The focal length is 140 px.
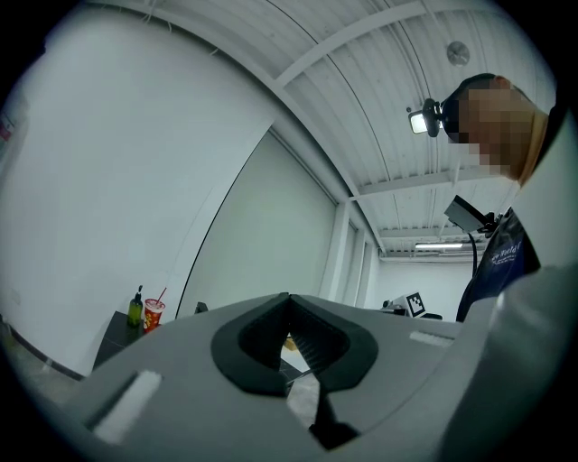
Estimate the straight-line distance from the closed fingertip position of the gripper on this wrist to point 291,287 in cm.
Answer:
139.0

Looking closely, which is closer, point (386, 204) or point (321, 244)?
point (321, 244)

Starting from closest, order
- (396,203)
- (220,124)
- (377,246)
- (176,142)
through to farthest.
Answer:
1. (176,142)
2. (220,124)
3. (396,203)
4. (377,246)

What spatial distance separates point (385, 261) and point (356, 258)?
7.424ft

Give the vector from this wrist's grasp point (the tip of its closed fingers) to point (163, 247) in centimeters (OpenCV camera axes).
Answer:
(-64.5, 4.7, 44.0)

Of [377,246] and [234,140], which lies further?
[377,246]

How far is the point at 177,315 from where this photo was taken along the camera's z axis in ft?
1.94

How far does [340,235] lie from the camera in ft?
6.36

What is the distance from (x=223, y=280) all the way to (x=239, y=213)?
522 mm

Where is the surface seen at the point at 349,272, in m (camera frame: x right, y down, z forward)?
(1.242, 0.898, 2.513)

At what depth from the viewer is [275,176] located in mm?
1316

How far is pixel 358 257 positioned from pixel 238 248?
2.42 meters

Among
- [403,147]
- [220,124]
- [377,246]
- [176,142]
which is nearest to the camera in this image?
[176,142]

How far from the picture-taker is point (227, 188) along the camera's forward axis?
0.82 metres

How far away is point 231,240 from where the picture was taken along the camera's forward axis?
0.98 meters

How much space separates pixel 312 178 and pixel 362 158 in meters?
0.76

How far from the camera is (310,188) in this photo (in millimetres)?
1712

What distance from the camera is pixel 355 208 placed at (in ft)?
7.69

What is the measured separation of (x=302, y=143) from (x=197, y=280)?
1648mm

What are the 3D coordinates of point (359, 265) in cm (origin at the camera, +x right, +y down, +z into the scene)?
(143.4, 75.0, 247.7)

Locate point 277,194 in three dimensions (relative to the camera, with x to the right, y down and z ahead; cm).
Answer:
(-9.9, -33.4, 132.0)

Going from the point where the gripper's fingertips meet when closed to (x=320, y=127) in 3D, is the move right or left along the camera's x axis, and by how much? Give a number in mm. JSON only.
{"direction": "right", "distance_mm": 376}

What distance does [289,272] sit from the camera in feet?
4.49

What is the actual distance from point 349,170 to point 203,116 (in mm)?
1945

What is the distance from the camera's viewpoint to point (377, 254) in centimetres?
361.9

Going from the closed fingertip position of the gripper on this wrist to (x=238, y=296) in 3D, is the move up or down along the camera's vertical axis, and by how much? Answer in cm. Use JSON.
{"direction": "down", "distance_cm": 48.6}

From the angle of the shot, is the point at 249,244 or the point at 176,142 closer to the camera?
the point at 176,142
